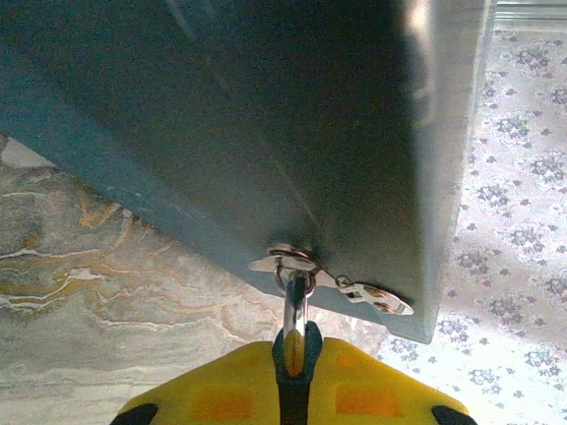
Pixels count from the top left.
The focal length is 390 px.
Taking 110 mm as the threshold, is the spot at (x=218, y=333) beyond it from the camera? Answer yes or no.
Yes.

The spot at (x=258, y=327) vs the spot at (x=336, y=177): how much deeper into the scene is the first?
146 mm.

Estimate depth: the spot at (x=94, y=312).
113 mm.

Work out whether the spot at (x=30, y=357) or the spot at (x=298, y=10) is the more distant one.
The spot at (x=30, y=357).

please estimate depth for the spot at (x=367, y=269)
100 mm.

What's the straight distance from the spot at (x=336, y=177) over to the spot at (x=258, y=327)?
162 mm.

